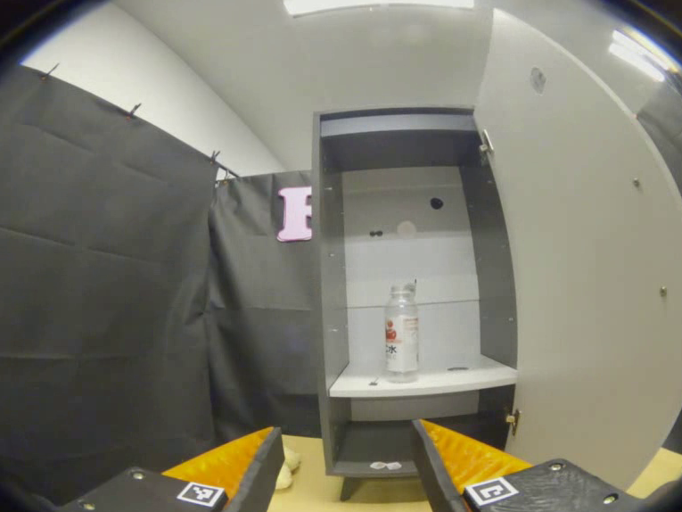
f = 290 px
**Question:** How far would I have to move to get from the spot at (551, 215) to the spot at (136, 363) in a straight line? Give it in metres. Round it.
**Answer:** Approximately 1.37 m

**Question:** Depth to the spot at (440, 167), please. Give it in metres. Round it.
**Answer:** Approximately 0.94 m

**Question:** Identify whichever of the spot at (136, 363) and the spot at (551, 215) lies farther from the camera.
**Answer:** The spot at (136, 363)

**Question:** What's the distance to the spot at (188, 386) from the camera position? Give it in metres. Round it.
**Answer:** Approximately 1.04 m

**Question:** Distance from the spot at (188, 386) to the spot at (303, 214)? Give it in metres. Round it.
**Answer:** Approximately 1.20 m

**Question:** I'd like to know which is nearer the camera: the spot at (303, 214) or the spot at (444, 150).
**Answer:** The spot at (444, 150)

